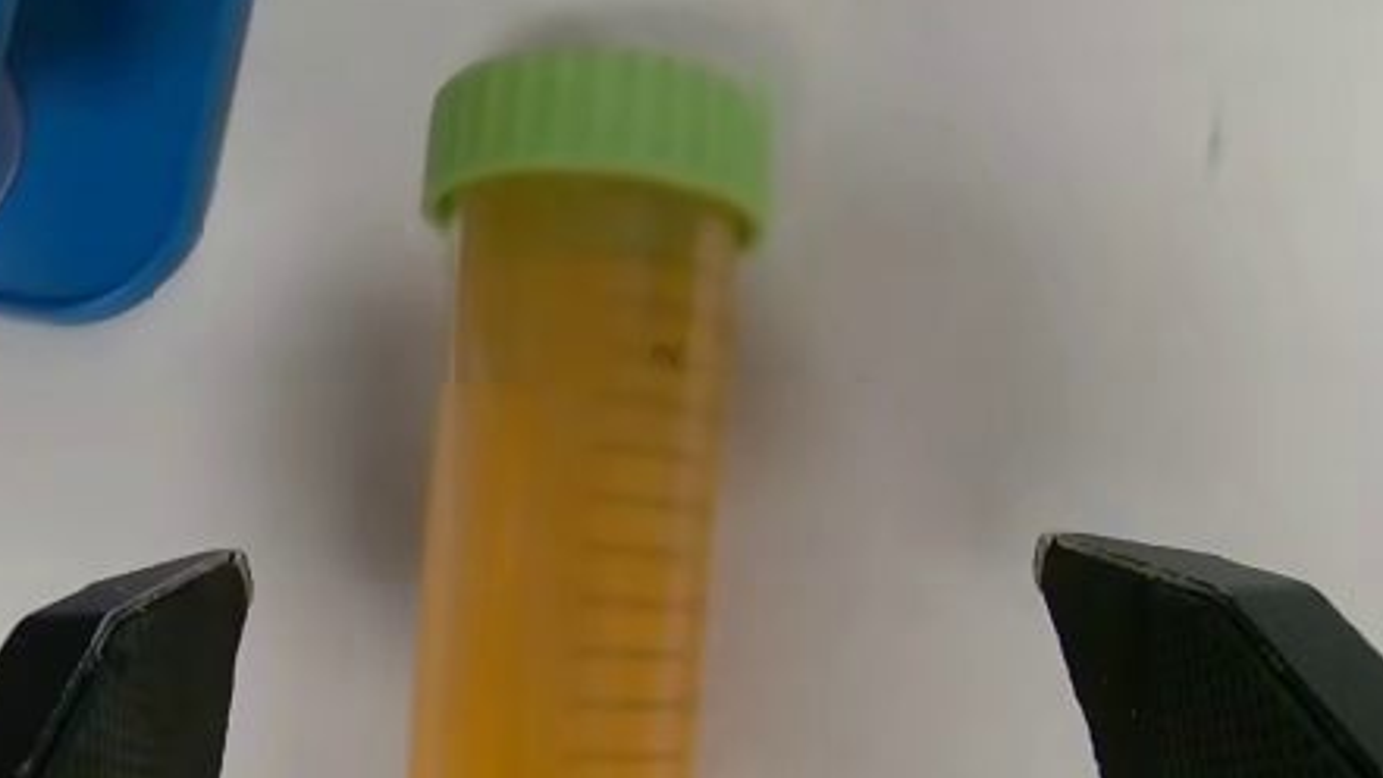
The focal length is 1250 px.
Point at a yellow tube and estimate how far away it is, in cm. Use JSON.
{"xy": [575, 723], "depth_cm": 11.6}
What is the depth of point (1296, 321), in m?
0.134
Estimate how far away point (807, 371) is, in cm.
13.5
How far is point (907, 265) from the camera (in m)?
0.135
